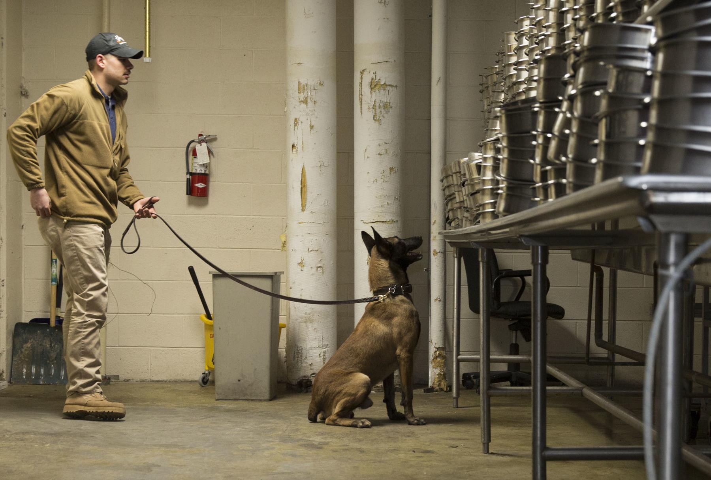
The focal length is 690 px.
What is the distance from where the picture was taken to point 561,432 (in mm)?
3277

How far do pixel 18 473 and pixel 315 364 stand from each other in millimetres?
2043

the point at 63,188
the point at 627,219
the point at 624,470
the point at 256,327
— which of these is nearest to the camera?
the point at 627,219

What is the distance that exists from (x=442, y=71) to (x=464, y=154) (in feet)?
1.82

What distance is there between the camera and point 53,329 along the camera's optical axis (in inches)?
176

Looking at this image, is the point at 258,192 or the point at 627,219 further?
the point at 258,192

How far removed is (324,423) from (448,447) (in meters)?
0.71

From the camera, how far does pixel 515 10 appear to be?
456 cm

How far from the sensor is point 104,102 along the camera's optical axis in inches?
137

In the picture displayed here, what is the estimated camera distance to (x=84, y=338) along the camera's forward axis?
3.30m

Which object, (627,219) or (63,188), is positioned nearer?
(627,219)

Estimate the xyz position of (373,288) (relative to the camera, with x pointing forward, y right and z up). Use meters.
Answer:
(3.57, 0.09, -0.25)

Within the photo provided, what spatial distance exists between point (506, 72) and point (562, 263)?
5.56 ft

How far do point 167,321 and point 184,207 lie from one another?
2.53 ft

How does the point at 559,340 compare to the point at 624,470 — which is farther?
the point at 559,340

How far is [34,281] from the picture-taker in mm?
4598

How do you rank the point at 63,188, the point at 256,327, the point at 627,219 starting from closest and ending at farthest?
1. the point at 627,219
2. the point at 63,188
3. the point at 256,327

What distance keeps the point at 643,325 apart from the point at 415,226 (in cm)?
161

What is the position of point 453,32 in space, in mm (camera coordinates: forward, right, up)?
(4559, 644, 1362)

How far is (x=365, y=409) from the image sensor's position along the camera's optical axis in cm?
382

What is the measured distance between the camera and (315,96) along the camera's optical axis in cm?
428

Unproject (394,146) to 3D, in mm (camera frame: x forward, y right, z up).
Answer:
(4301, 241, 578)

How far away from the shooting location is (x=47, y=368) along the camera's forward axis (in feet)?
14.6
